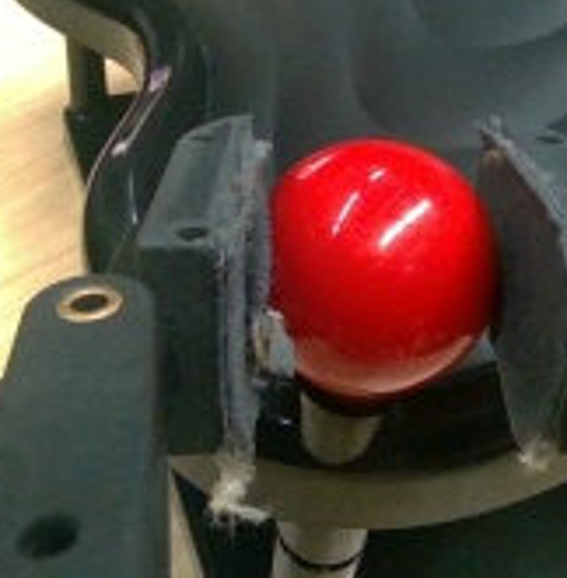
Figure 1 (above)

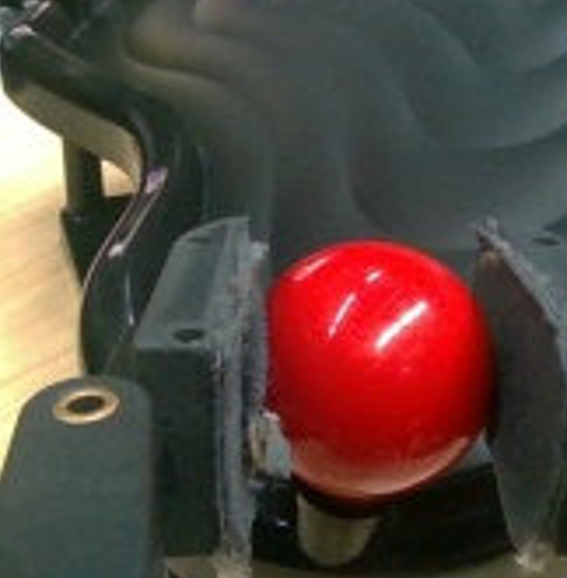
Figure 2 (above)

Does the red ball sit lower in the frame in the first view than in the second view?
no
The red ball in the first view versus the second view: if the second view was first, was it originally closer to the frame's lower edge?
yes
